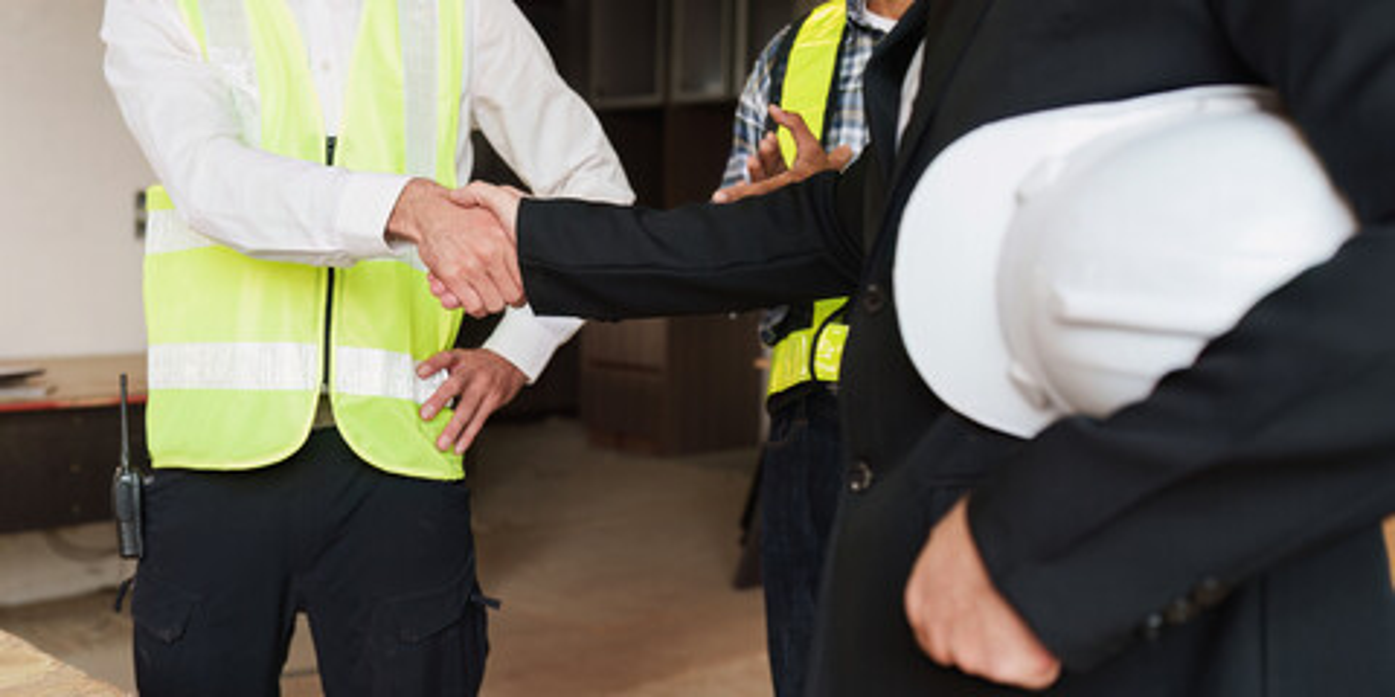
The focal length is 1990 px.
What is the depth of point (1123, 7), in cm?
150.5
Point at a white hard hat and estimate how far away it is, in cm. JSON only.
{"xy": [1100, 251], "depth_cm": 141.9}
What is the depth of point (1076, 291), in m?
1.427
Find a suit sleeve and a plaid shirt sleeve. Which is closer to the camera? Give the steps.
Suit sleeve: pixel (693, 254), depth: about 187.5 cm
Plaid shirt sleeve: pixel (751, 111), depth: about 269.3 cm
Compare the depths: 187.5 < 269.3
Closer: suit sleeve
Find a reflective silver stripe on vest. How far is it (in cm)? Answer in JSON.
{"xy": [233, 367], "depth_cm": 216.3}
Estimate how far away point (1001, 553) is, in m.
1.440
